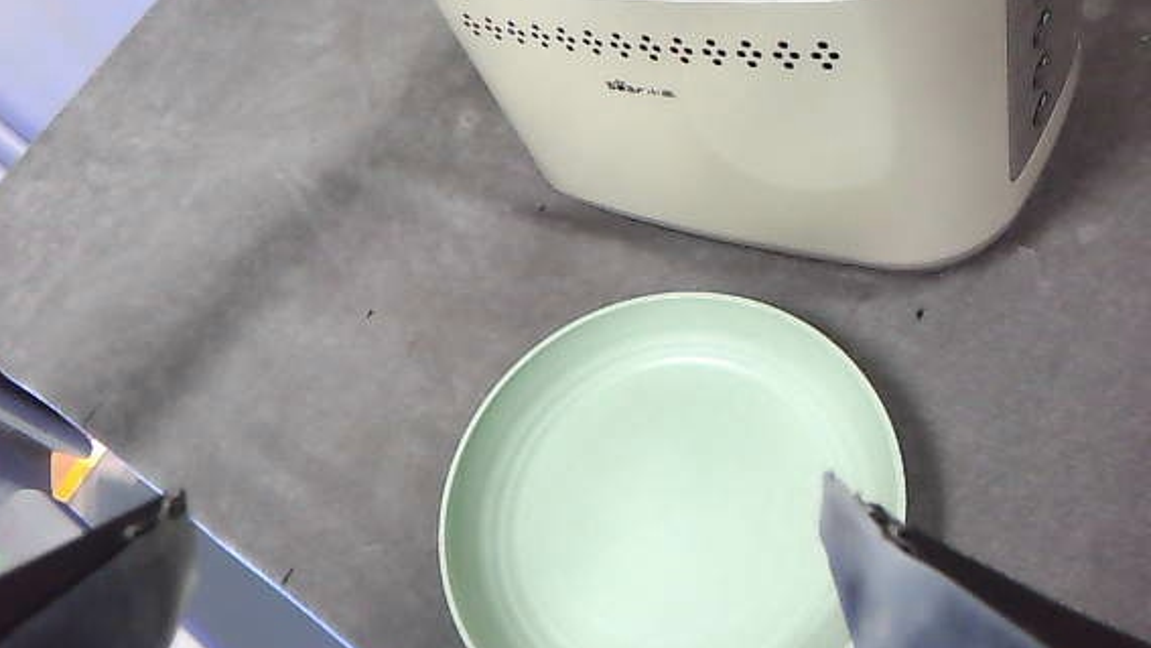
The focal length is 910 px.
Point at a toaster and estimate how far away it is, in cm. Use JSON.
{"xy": [833, 72], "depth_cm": 31.1}
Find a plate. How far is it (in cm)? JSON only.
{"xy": [638, 586], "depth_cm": 39.4}
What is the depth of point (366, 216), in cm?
59.7
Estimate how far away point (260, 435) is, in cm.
53.5
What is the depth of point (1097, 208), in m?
0.395
